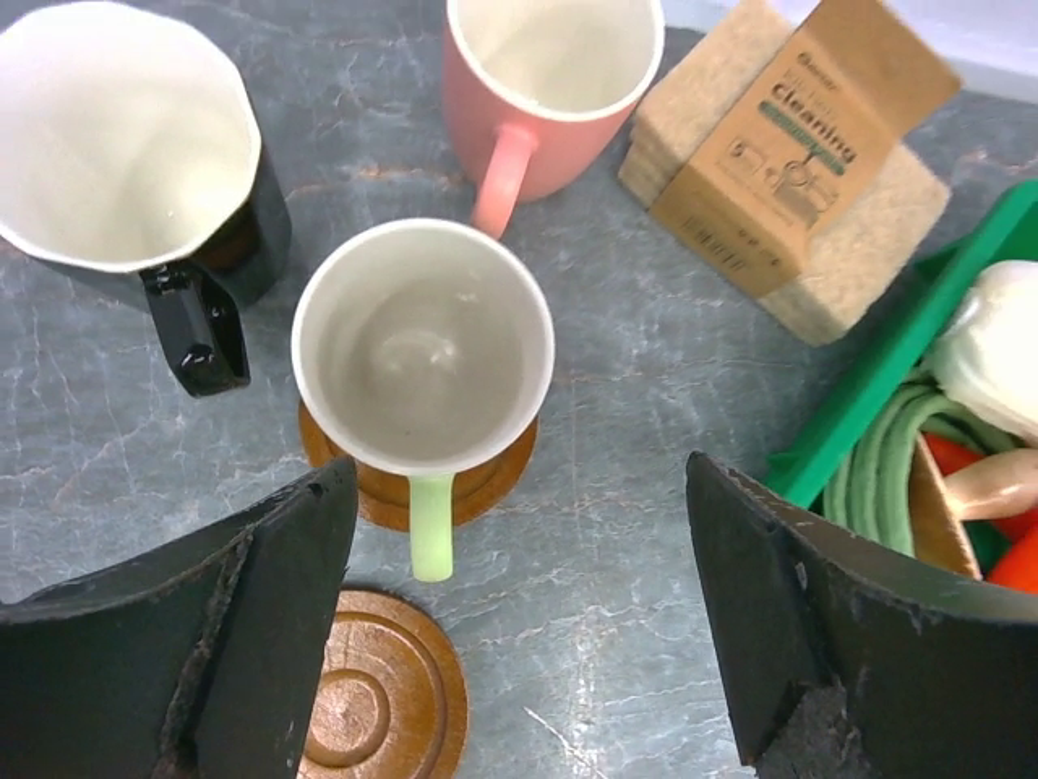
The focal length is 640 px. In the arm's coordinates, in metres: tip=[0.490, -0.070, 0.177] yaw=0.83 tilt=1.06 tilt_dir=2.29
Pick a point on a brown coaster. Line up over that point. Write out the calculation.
Brown coaster: pixel (391, 706)
Going straight down, the gripper lands at: (461, 493)
Offset right in the picture ≈ -0.029 m
Offset up in the picture ≈ -0.093 m
Picture right, in the arm's axes = (cos(yaw), sin(yaw)) = (cos(0.83), sin(0.83)) = (0.675, 0.738)
Picture up, in the arm's axes = (-sin(yaw), cos(yaw)) = (-0.738, 0.675)
Move = offset right × picture right + offset up × picture up = -0.029 × (0.675, 0.738) + (-0.093) × (-0.738, 0.675) = (0.049, -0.084) m
Goal = tip + move = (0.490, -0.070) + (0.049, -0.084) = (0.539, -0.154) m
Length of the move = √(0.049² + (-0.084)²) = 0.097 m
Lined up before the move (within 0.02 m)? 0.097 ≥ 0.02, so no
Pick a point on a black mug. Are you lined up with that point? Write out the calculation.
Black mug: pixel (138, 177)
Going straight down, the gripper lands at: (461, 493)
Offset right in the picture ≈ -0.140 m
Offset up in the picture ≈ 0.129 m
Picture right, in the arm's axes = (cos(yaw), sin(yaw)) = (cos(0.83), sin(0.83)) = (0.675, 0.738)
Picture up, in the arm's axes = (-sin(yaw), cos(yaw)) = (-0.738, 0.675)
Move = offset right × picture right + offset up × picture up = -0.140 × (0.675, 0.738) + 0.129 × (-0.738, 0.675) = (-0.190, -0.016) m
Goal = tip + move = (0.490, -0.070) + (-0.190, -0.016) = (0.300, -0.086) m
Length of the move = √((-0.190)² + (-0.016)²) = 0.191 m
Lined up (within 0.02 m)? 0.191 ≥ 0.02, so no
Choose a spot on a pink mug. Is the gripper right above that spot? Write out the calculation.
Pink mug: pixel (545, 77)
Going straight down, the gripper lands at: (461, 493)
Offset right in the picture ≈ 0.035 m
Offset up in the picture ≈ 0.199 m
Picture right, in the arm's axes = (cos(yaw), sin(yaw)) = (cos(0.83), sin(0.83)) = (0.675, 0.738)
Picture up, in the arm's axes = (-sin(yaw), cos(yaw)) = (-0.738, 0.675)
Move = offset right × picture right + offset up × picture up = 0.035 × (0.675, 0.738) + 0.199 × (-0.738, 0.675) = (-0.123, 0.160) m
Goal = tip + move = (0.490, -0.070) + (-0.123, 0.160) = (0.367, 0.090) m
Length of the move = √((-0.123)² + 0.160²) = 0.202 m
Lined up (within 0.02 m)? 0.202 ≥ 0.02, so no
